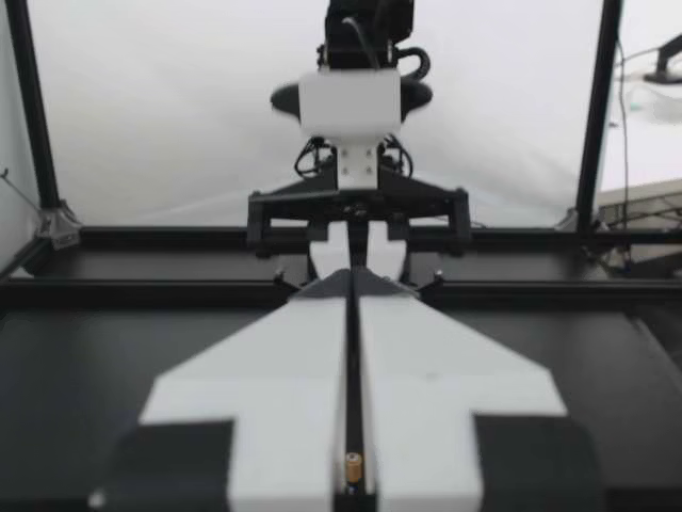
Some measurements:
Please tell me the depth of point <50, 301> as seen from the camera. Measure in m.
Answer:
0.802 metres.
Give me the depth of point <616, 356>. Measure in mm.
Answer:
693 millimetres.
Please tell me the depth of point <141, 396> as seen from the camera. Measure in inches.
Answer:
25.1 inches.
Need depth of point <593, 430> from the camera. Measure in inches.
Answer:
23.3 inches.
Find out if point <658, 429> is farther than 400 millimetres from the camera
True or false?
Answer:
True.
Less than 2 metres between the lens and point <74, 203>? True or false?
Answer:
True.
